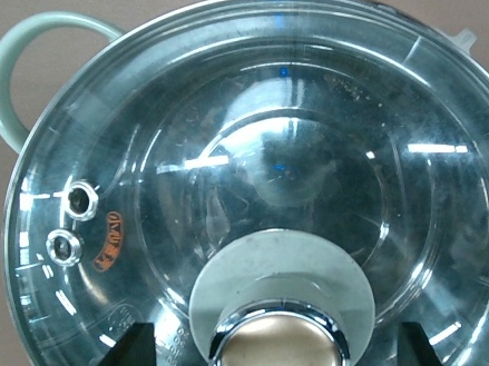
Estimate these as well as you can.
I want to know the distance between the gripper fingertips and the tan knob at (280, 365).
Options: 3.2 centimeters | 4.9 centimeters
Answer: 3.2 centimeters
